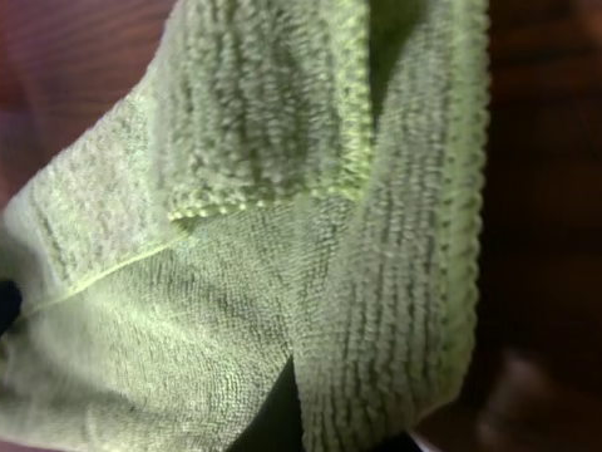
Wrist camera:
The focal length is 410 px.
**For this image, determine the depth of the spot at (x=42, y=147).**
The depth is 19.9 cm.

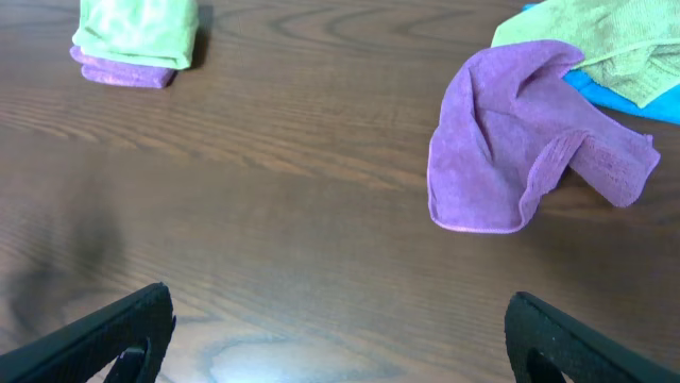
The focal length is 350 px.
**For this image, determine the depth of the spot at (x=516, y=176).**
The depth is 36.3 cm.

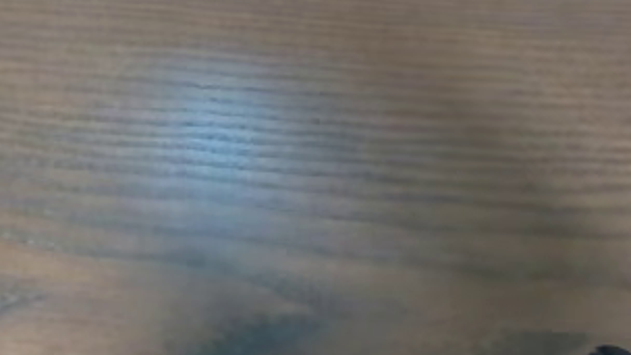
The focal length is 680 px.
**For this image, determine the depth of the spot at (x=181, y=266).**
The depth is 19.8 cm.

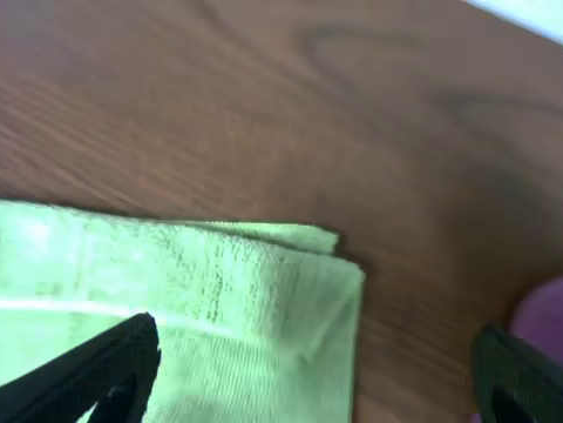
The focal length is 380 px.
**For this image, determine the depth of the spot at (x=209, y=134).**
The depth is 23.6 cm.

